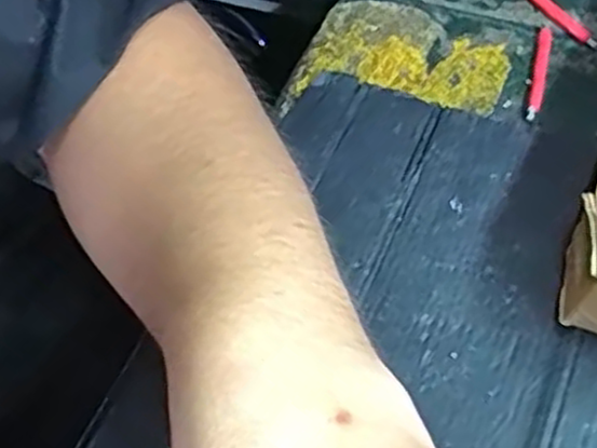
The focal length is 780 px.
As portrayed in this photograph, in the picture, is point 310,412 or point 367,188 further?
point 367,188

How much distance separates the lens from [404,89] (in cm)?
35.7

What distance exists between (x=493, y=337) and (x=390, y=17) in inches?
7.02

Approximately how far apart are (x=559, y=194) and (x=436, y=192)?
0.161 ft

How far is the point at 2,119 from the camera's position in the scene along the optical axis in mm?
286

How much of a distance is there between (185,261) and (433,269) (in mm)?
122

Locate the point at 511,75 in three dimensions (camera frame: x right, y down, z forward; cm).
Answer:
(9.7, -6.8, 35.1)

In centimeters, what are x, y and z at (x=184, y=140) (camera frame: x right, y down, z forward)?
(-3.5, -2.5, 24.4)

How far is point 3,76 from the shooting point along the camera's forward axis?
0.272 metres

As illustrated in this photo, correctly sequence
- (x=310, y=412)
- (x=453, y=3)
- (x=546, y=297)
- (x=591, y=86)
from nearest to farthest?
1. (x=310, y=412)
2. (x=546, y=297)
3. (x=591, y=86)
4. (x=453, y=3)

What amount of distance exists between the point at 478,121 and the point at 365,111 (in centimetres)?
5.0

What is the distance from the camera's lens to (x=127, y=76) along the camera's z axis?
26.4 cm

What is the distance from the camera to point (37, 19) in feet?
0.852

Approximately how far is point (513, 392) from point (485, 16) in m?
0.195

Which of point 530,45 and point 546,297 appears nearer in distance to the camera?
point 546,297

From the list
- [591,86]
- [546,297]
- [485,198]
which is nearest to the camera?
[546,297]

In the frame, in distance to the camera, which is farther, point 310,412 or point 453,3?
point 453,3

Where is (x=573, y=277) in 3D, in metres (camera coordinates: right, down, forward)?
(0.092, 0.018, 0.255)

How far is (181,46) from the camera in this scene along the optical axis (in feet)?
0.938

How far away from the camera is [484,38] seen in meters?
0.367

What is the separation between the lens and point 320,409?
16.6cm

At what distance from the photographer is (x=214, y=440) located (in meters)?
0.164

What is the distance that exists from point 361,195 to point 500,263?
0.209 ft
